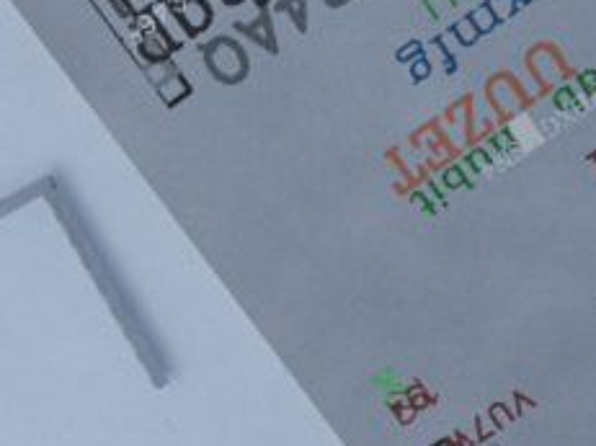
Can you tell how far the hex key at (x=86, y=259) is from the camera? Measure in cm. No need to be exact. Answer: The camera is 34 cm from the hex key at (x=86, y=259).
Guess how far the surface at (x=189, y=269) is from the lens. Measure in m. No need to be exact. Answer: 0.35 m, roughly.
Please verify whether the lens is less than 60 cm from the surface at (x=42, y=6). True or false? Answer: true
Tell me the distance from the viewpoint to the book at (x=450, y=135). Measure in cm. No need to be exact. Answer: Roughly 33 cm.
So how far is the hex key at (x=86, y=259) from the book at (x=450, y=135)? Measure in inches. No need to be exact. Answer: approx 4 in
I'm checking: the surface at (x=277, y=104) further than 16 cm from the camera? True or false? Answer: true
